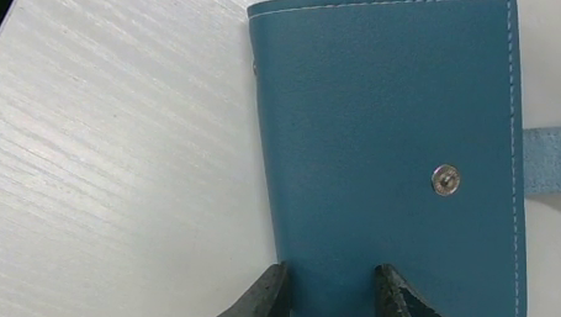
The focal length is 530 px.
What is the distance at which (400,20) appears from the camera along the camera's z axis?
0.145 metres

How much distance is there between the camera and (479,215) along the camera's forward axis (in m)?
0.150

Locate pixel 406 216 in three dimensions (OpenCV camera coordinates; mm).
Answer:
(36, 16, 148)

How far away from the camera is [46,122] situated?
15.1 cm

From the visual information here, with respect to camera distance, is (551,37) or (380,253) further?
(551,37)

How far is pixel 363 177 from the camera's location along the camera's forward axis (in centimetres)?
14.6

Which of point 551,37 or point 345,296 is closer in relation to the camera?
point 345,296

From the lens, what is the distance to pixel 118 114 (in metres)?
0.154

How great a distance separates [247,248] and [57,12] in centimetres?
8.1

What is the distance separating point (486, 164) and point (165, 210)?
0.094 m

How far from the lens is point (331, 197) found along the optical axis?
0.478ft

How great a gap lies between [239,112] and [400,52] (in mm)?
48

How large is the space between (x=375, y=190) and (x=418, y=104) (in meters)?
0.027

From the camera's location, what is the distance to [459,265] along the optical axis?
0.151 meters

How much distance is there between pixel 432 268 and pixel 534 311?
57 millimetres

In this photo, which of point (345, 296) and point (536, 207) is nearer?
point (345, 296)

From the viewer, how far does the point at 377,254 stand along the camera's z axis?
0.148 m

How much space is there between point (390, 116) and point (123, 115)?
7.3 cm

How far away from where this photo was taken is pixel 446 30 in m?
0.146

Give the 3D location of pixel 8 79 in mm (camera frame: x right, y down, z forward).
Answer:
(-70, -20, 150)

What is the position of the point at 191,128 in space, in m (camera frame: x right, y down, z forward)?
(-0.025, -0.008, 0.157)
